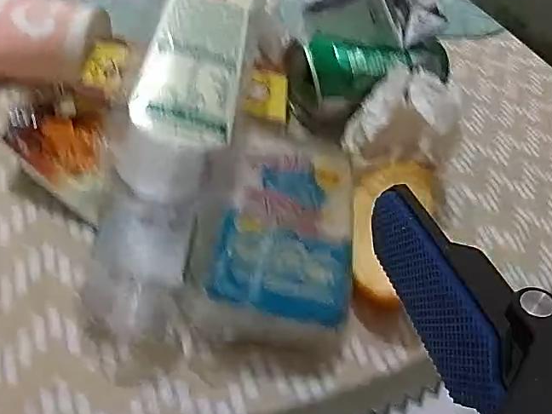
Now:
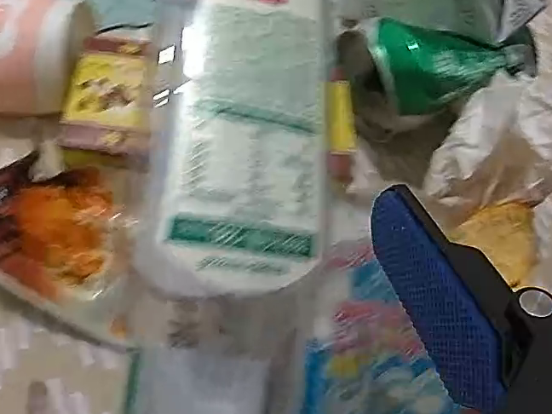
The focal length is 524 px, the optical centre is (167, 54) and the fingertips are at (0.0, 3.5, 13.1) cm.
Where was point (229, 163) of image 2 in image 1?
[177, 74]
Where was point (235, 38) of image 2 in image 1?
[191, 12]
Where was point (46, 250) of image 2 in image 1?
[58, 153]
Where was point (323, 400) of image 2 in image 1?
[232, 245]
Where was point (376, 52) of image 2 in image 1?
[308, 54]
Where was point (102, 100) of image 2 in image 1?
[109, 72]
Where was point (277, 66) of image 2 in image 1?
[216, 29]
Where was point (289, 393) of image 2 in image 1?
[207, 240]
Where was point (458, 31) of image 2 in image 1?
[375, 41]
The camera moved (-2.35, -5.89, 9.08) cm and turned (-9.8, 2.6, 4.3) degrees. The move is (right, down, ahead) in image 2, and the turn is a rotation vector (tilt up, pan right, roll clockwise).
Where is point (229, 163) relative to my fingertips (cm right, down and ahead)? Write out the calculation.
Match in image 1: (177, 74)
Lens distortion: small
With the camera's turn undone = (177, 74) rotated by (9.8, -2.6, -4.3) degrees = (151, -16)
Disparity in y = -16 - 163 = -179 px
Pixels from centre = -16 - 54 = -70 px
Depth = (focal length * move down - pixels from centre * move ahead) / disparity = (524 * (-5.89) - (-70) * 9.08) / (-179) = (-3086.36 - (-635.6)) / (-179) = -2450.76 / (-179) = 13.7 cm
Right of the camera = (x - centre x) * depth / focal length = (229 - 167) * 13.7 / 524 = 1.6 cm
Down from the camera = (y - centre y) * depth / focal length = (163 - 54) * 13.7 / 524 = 2.8 cm
From the fingertips = (right, down, depth) - fingertips = (1.6, 2.8, 13.7) - (0.0, 3.5, 13.1) = (1.6, -0.7, 0.6) cm
Between the fingers? maybe
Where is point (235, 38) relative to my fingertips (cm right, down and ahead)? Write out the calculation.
Match in image 1: (191, 12)
Lens distortion: small
With the camera's turn undone = (191, 12) rotated by (9.8, -2.6, -4.3) degrees = (161, -81)
Disparity in y = -81 - 38 = -119 px
Pixels from centre = -81 - 54 = -135 px
Depth = (focal length * move down - pixels from centre * move ahead) / disparity = (524 * (-5.89) - (-135) * 9.08) / (-119) = (-3086.36 - (-1225.8)) / (-119) = -1860.56 / (-119) = 15.6 cm
Right of the camera = (x - centre x) * depth / focal length = (235 - 167) * 15.6 / 524 = 2.0 cm
Down from the camera = (y - centre y) * depth / focal length = (38 - 54) * 15.6 / 524 = -0.5 cm
From the fingertips = (right, down, depth) - fingertips = (2.0, -0.5, 15.6) - (0.0, 3.5, 13.1) = (2.0, -4.0, 2.5) cm
Between the fingers? no
